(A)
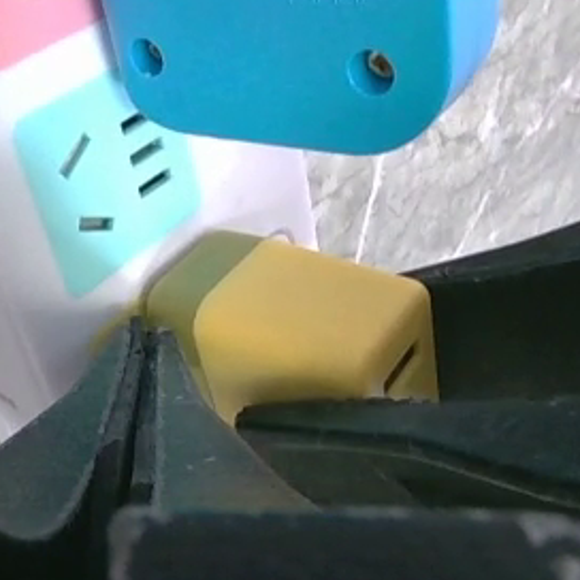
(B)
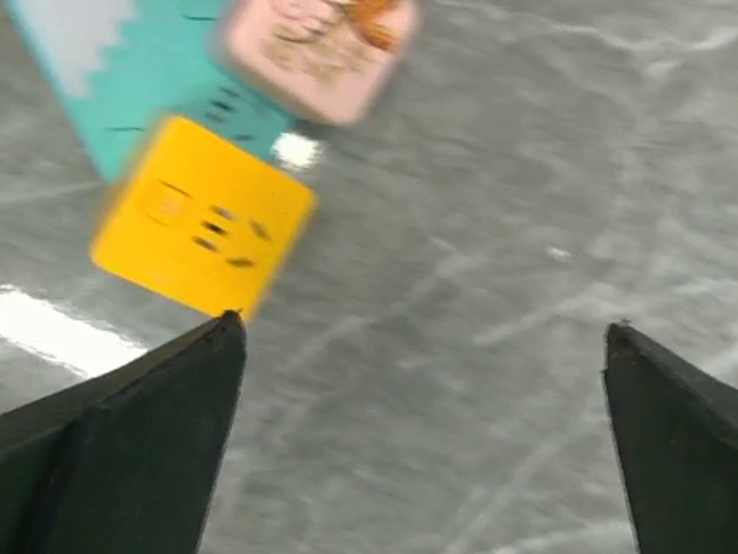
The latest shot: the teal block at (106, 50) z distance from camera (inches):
10
